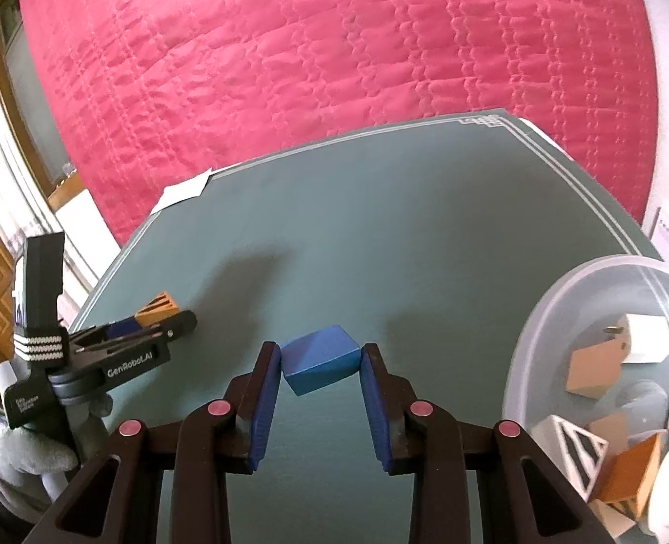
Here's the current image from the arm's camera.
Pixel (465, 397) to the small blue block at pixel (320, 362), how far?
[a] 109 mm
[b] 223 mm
[a]
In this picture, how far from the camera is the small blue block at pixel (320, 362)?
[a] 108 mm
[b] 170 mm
[a]
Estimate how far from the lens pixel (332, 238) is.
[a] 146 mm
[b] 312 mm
[b]
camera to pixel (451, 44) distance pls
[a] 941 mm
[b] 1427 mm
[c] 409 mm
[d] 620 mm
[c]
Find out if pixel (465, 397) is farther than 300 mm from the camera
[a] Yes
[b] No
[b]
